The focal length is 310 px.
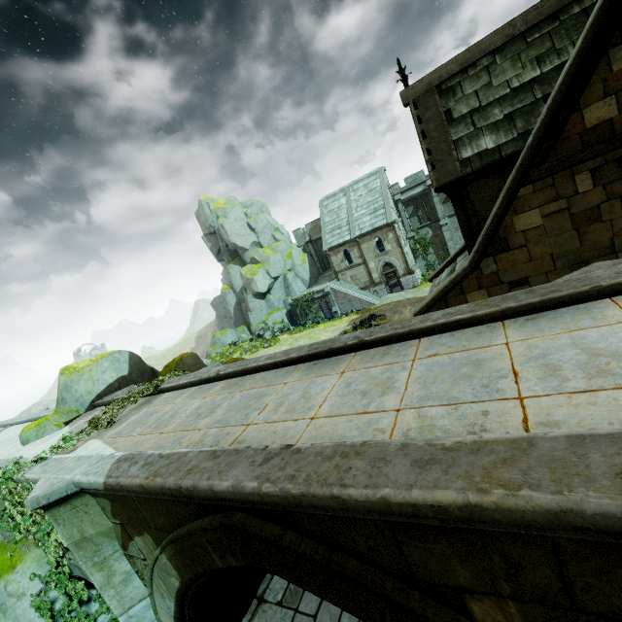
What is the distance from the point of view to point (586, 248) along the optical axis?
7621mm

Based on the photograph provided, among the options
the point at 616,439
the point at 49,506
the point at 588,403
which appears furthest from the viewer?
the point at 49,506

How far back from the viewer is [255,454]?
3809 millimetres

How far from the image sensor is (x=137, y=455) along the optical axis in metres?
5.32

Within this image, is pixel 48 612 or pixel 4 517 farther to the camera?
pixel 4 517

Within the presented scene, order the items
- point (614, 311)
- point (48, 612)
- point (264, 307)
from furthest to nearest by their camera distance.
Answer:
point (264, 307) → point (48, 612) → point (614, 311)

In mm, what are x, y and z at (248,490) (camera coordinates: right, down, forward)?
(-656, 1876, 3254)

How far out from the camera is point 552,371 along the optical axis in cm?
335

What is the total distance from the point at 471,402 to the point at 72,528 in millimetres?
7375

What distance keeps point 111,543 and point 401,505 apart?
6.63 m

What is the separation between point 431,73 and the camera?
29.9 ft

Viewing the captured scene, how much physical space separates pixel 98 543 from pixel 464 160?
1228cm

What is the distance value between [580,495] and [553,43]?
1066 centimetres

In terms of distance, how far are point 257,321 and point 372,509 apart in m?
38.0

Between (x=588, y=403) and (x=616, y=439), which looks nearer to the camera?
(x=616, y=439)

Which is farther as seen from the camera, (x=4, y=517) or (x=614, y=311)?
(x=4, y=517)

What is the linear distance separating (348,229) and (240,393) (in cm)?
3135

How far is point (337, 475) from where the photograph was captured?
2.88 metres

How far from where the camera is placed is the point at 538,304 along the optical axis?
180 inches

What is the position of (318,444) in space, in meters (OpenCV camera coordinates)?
(0.08, 1.49, 3.46)

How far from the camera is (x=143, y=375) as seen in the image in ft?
46.5

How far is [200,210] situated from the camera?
4822 centimetres

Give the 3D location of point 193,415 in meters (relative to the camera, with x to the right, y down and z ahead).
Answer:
(-2.54, 2.27, 6.75)
